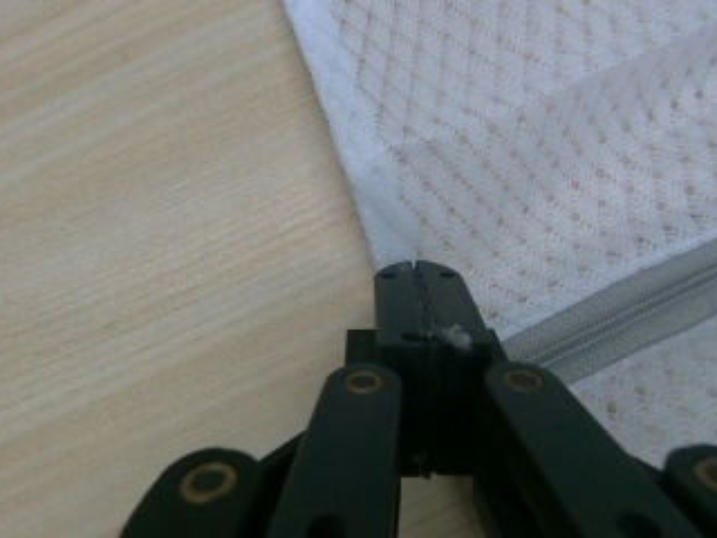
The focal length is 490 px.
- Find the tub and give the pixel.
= Not visible.
- Locate the zipper and estimate the distance from the camera (m).
= <684, 279>, 0.116 metres
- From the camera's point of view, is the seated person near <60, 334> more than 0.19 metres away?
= Not in the image.
- the depth at the spot at <664, 162>? [m] Digits only.
= 0.123
